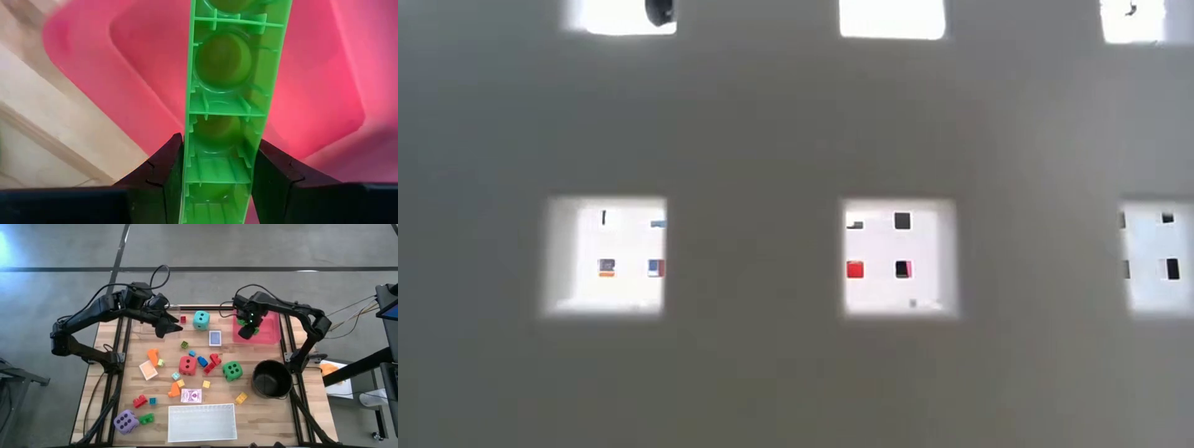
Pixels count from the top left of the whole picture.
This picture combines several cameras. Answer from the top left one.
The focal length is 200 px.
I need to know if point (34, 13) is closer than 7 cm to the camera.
no
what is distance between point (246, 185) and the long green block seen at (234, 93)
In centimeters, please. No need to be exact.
Roughly 4 cm in a straight line.
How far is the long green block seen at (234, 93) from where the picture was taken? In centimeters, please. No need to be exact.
It's 10 cm away.
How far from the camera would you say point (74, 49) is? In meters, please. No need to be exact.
About 0.16 m from the camera.
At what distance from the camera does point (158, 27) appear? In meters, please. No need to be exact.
Roughly 0.16 m from the viewpoint.
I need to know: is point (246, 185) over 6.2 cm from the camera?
yes
